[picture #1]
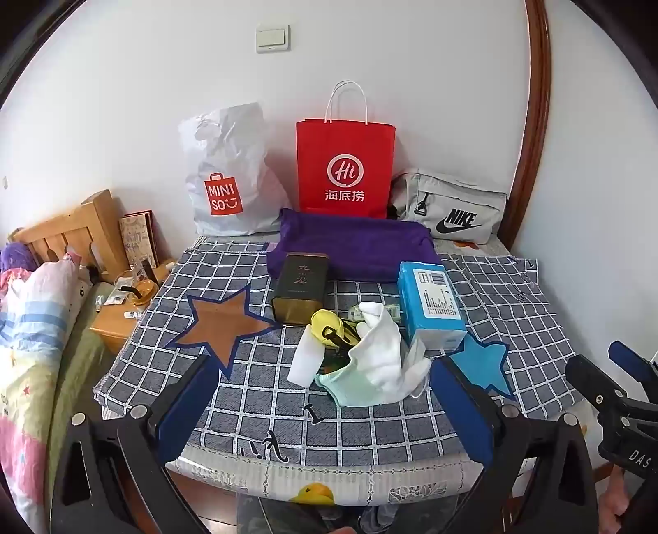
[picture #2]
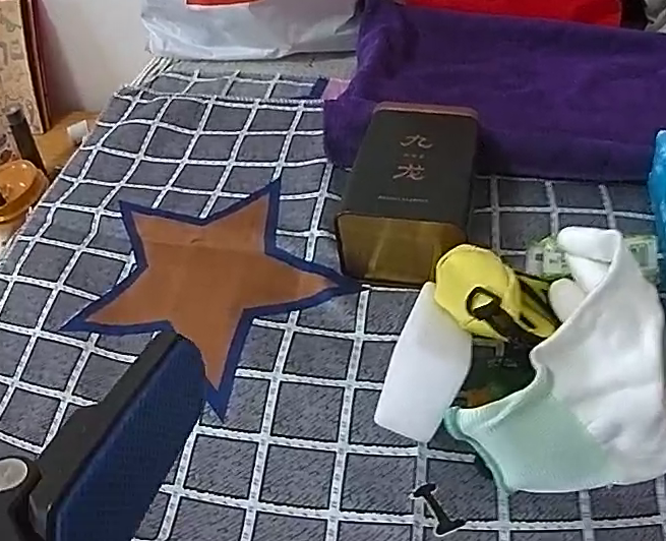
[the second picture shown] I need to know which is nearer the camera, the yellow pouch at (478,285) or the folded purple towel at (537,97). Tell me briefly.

The yellow pouch, I think.

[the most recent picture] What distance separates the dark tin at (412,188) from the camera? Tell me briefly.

Its depth is about 37.9 centimeters.

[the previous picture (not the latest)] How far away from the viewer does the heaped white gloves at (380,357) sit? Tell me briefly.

I'd estimate 30.1 centimeters.

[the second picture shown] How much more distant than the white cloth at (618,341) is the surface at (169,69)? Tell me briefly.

Around 33.8 centimeters, I think.

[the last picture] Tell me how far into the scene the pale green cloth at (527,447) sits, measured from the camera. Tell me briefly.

Its depth is about 28.1 centimeters.

